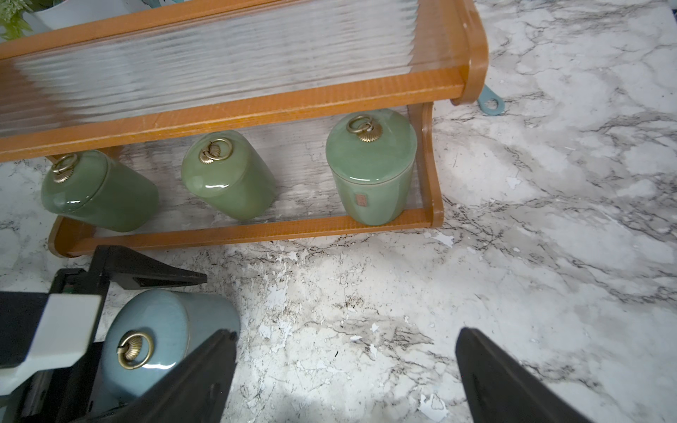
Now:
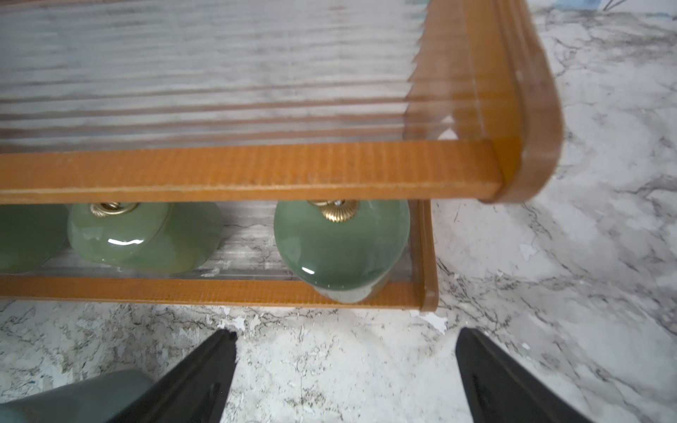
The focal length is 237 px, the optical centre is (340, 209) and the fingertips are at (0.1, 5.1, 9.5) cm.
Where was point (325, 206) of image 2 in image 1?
[360, 132]
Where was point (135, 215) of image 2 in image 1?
[227, 163]
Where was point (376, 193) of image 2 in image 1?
[395, 100]
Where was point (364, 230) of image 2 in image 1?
[387, 144]
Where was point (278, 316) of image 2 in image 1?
[322, 248]
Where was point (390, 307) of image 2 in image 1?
[408, 227]
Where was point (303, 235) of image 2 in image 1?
[346, 154]
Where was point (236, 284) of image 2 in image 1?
[290, 223]
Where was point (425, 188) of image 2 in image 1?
[422, 93]
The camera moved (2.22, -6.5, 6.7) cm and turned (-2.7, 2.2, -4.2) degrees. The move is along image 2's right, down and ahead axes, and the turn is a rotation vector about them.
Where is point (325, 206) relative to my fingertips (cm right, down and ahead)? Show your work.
Same point in image 1: (360, 132)
Lens distortion: small, but non-square pixels can throw off triangulation
Estimated depth ≈ 12.6 cm
Right of the camera = (x - centre x) × depth / focal length = (325 - 340) × 12.6 / 237 = -0.8 cm
Down from the camera = (y - centre y) × depth / focal length = (206 - 209) × 12.6 / 237 = -0.2 cm
From the fingertips = (right, down, depth) - fingertips = (-0.8, -0.2, 12.6) - (0.1, 5.1, 9.5) = (-0.9, -5.3, 3.1) cm
Between the fingers? no
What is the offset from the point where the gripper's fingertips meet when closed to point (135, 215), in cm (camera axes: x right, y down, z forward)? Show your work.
Same point in image 1: (227, 163)
Lens distortion: small
Without the rotation = (227, 163) rotated by (2.7, -2.2, 4.2) degrees = (218, 142)
Parallax in x = 218 - 135 = 83 px
Pixels from centre = 218 - 340 = -122 px
Depth = (focal length × move right - pixels from centre × move ahead) / parallax = (237 × 2.22 - (-122) × 6.7) / 83 = (526.14 - (-817.4)) / 83 = 1343.54 / 83 = 16.2 cm
Right of the camera = (x - centre x) × depth / focal length = (135 - 340) × 16.2 / 237 = -14.0 cm
Down from the camera = (y - centre y) × depth / focal length = (215 - 209) × 16.2 / 237 = 0.4 cm
From the fingertips = (right, down, depth) - fingertips = (-14.0, 0.4, 16.2) - (0.1, 5.1, 9.5) = (-14.1, -4.7, 6.7) cm
Between the fingers? no
